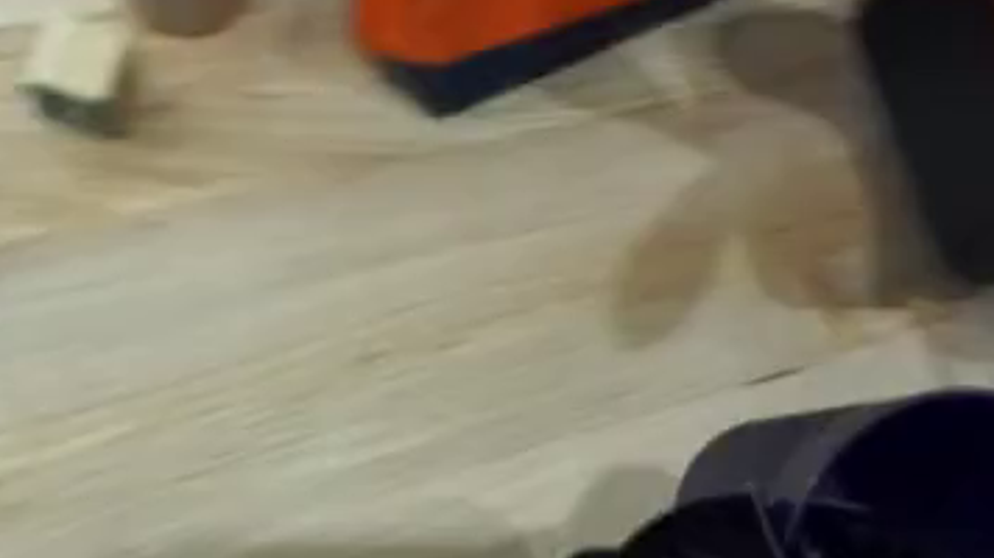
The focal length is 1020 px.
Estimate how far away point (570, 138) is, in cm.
45.7
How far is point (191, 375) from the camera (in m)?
0.40
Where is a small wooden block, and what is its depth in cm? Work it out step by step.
Position in the image: (76, 79)
Opposite edges: (71, 127), (78, 22)
Apparent size = sqrt((78 - 71)^2 + (127 - 22)^2) = 105 px
Physical size ≈ 4.0 cm
Depth = focal length * physical size / apparent size = 1020 * 4.0 / 105 = 38.9 cm
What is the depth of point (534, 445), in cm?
42.2
